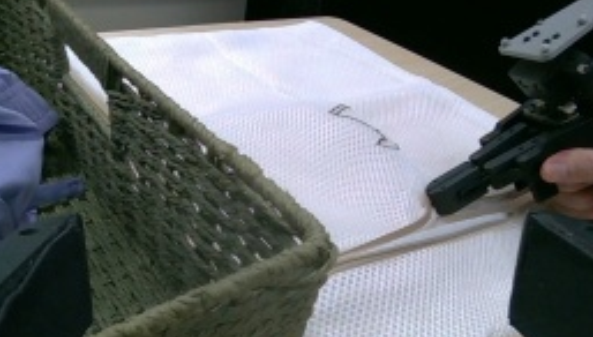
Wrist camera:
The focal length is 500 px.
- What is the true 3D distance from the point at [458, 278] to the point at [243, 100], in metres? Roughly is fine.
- Close to 0.26 m.
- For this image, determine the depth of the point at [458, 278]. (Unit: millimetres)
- Estimated at 331 mm.
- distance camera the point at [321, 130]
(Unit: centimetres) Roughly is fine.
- Its depth is about 44 cm.
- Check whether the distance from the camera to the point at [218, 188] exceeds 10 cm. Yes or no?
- Yes
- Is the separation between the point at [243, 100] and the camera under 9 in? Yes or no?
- No
